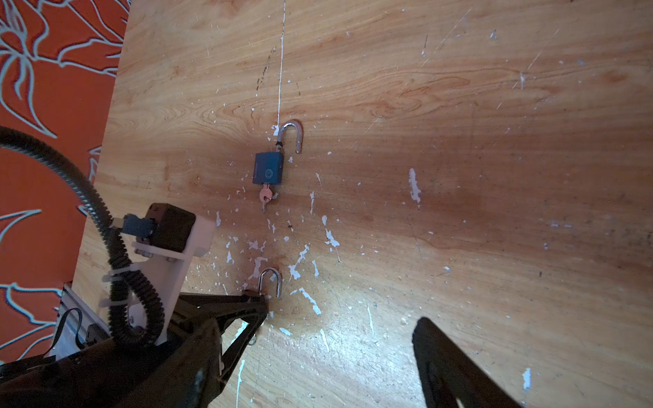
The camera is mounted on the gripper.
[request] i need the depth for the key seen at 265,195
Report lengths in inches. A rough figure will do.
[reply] The key seen at 265,195 has a depth from the camera of 11in.
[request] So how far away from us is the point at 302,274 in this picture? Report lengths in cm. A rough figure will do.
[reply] The point at 302,274 appears at a camera distance of 24cm.
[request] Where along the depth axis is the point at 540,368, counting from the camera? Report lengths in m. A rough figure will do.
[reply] The estimated depth of the point at 540,368 from the camera is 0.16m.
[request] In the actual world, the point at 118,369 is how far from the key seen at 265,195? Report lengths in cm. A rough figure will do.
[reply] The 3D distance between the point at 118,369 and the key seen at 265,195 comes to 18cm.
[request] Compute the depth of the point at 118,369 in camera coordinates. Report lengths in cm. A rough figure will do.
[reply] The point at 118,369 appears at a camera distance of 15cm.
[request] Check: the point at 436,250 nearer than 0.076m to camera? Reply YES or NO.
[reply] NO
